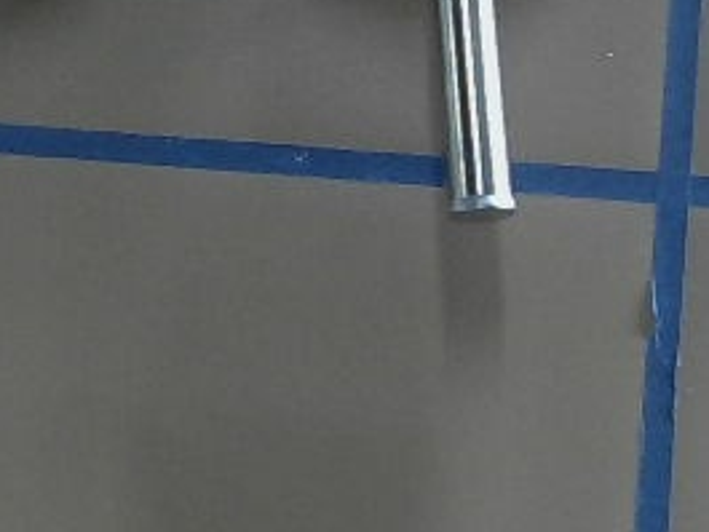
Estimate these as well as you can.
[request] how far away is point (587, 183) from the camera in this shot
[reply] About 385 mm from the camera.
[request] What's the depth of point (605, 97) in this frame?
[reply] Its depth is about 385 mm.
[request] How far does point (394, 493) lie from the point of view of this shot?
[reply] I'd estimate 386 mm.
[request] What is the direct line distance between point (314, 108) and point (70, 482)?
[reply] About 141 mm, straight-line.
